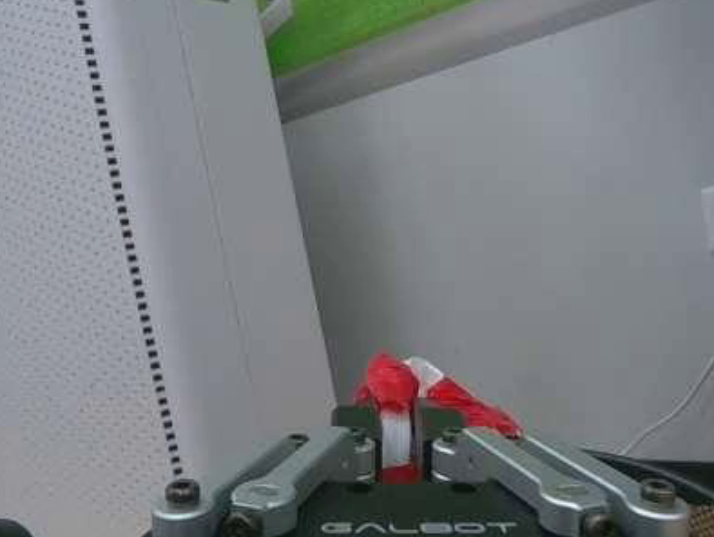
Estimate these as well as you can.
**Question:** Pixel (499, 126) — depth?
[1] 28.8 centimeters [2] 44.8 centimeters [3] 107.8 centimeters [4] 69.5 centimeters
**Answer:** [3]

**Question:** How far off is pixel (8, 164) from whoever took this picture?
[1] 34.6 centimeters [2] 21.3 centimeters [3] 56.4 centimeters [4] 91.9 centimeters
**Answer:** [4]

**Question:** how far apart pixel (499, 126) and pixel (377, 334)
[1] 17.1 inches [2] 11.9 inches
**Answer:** [1]

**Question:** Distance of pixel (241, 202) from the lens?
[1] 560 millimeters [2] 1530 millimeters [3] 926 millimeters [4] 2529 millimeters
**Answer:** [3]

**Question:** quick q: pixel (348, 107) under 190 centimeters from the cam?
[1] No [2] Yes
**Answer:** [2]

